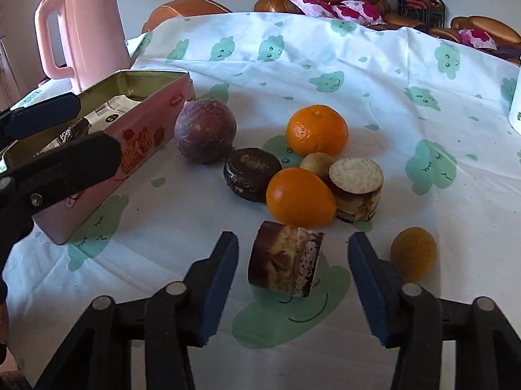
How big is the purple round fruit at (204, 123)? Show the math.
Physical size ≈ 4.8 cm
Edges: (203, 163), (206, 98)
Size in pixels = √((206 − 203)² + (163 − 98)²) = 65 px
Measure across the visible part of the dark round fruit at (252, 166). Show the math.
Physical size ≈ 3.5 cm
Edges: (237, 195), (262, 149)
Size in pixels = √((262 − 237)² + (195 − 149)²) = 52 px
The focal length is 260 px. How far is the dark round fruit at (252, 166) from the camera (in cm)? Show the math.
Distance from the camera = focal length × physical size / size in pixels = 260 × 3.5 / 52 = 17.5 cm
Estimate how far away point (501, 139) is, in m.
0.233
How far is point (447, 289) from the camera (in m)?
0.115
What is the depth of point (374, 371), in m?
0.090
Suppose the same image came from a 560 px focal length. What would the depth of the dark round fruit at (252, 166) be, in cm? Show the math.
Distance from the camera = focal length × physical size / size in pixels = 560 × 3.5 / 52 = 37.7 cm
